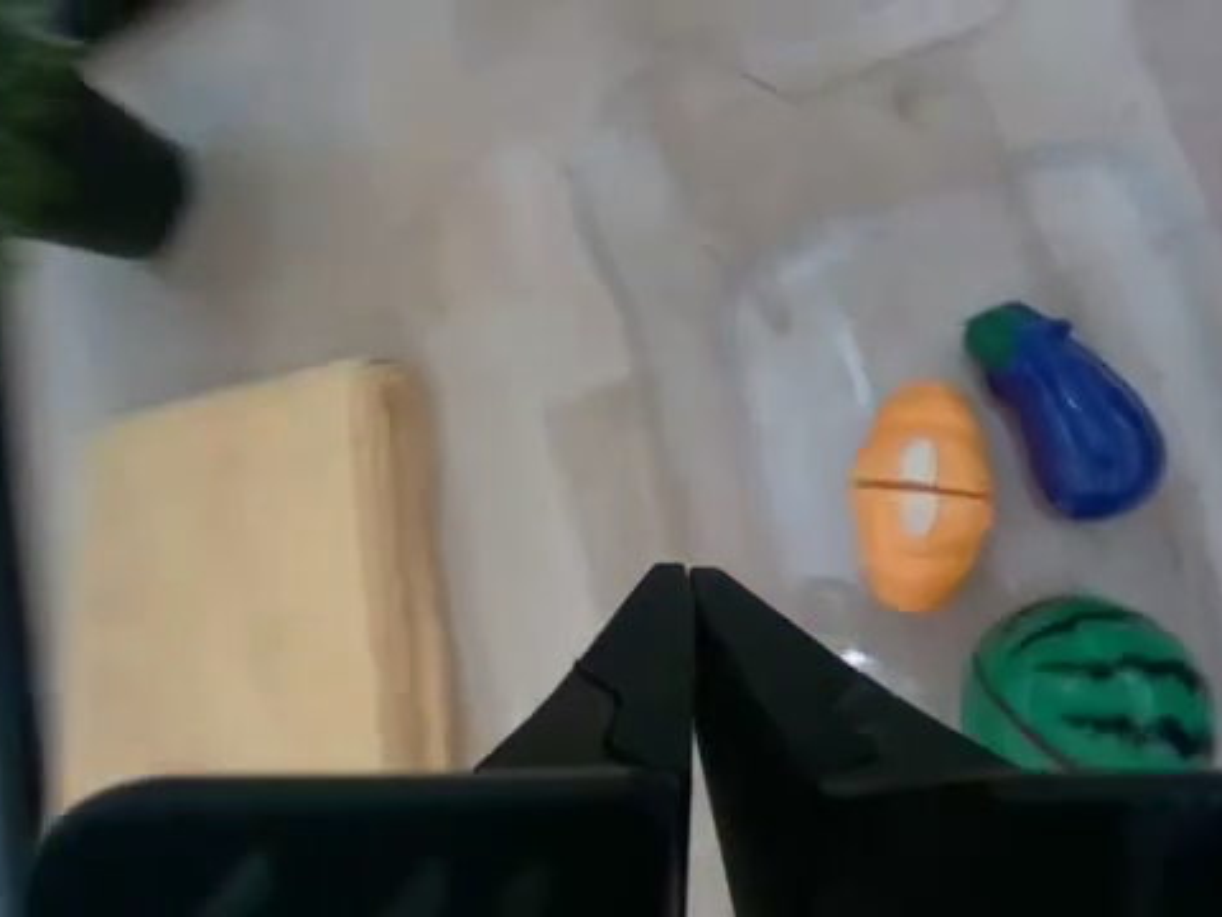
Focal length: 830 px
What is the real-world size of the eggplant at its longest (m)? Round it. Digits only. Answer: 0.07
What is the distance between the camera and the eggplant (m)? Round it. Digits only. Answer: 0.22
